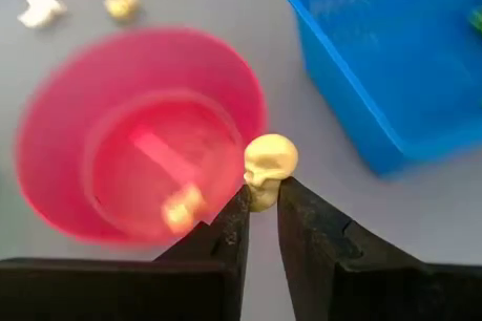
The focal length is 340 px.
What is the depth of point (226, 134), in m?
0.197
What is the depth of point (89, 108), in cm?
19.7
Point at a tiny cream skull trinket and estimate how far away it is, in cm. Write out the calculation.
Location: (270, 166)
Opposite edges: (270, 134), (270, 206)
Span in the image = 206 − 134 = 72 px
Real span ≈ 2.1 cm
Depth = focal length × real span / span in the image = 340 × 2.1 / 72 = 9.9 cm
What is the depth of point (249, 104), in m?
0.175
